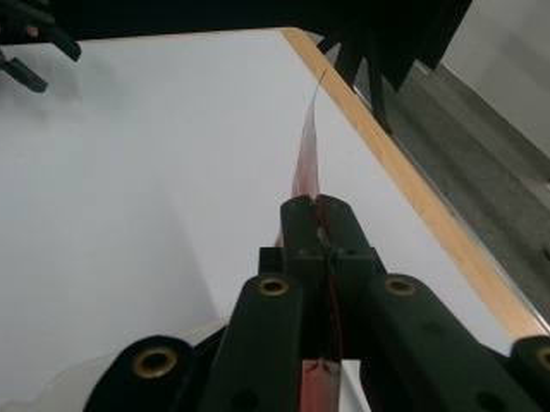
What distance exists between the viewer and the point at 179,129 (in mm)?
470

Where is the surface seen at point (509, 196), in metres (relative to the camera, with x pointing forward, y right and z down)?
(1.424, 0.909, -0.037)

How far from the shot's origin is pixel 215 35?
606 millimetres

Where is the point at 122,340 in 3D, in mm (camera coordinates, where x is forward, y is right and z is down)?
(314, -127, 113)

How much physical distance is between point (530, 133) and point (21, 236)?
1790mm

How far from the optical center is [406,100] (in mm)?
1711

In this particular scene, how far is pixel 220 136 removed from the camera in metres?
0.473

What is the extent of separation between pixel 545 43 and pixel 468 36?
13.53 inches

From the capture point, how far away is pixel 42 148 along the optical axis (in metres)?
0.421

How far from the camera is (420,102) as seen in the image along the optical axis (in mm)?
1718

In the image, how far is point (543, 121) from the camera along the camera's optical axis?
1.467 meters

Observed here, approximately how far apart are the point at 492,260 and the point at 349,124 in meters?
0.987

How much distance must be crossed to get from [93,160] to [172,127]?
101 millimetres

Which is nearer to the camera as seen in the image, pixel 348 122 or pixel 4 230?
pixel 4 230

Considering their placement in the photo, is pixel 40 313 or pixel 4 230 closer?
pixel 40 313

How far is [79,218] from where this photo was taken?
376 millimetres

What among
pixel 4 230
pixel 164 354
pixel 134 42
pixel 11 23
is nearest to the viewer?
pixel 164 354
